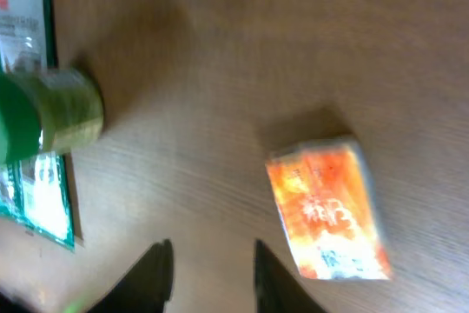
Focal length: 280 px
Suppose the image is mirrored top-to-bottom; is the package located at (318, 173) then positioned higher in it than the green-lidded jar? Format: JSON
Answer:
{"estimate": "yes"}
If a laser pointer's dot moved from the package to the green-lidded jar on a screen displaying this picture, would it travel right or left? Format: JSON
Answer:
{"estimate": "left"}
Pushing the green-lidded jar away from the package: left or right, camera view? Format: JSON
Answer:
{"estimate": "left"}
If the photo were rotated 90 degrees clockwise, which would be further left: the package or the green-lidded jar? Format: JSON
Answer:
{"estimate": "the package"}
